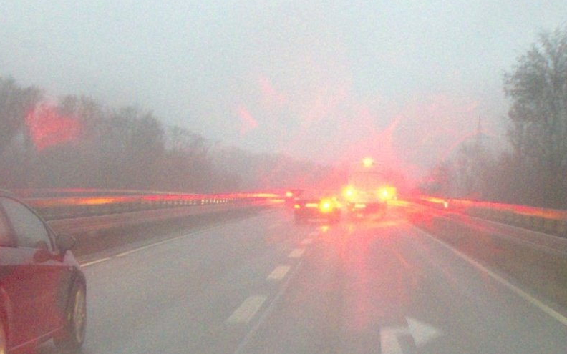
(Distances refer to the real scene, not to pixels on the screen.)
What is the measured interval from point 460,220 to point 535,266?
2093 cm

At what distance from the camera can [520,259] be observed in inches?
956

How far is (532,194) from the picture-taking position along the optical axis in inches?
1745

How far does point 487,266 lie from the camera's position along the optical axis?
21729 millimetres

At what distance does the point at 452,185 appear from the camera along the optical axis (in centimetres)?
4132

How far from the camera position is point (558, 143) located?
41129mm

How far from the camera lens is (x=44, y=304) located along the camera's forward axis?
9.45 m

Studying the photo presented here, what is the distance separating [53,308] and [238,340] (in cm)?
230

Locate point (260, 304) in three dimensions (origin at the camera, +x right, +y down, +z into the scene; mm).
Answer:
(-288, 1538, 14745)

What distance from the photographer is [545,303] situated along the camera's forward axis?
14903 millimetres

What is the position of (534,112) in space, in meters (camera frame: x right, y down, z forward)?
(9.46, -2.31, 43.02)

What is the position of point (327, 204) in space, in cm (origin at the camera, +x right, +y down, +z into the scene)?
(186, 111, 4887)

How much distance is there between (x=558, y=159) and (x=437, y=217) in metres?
4.81

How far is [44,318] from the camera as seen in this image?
949 cm

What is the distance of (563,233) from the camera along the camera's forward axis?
20.0 m

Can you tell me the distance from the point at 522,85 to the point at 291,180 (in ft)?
36.0
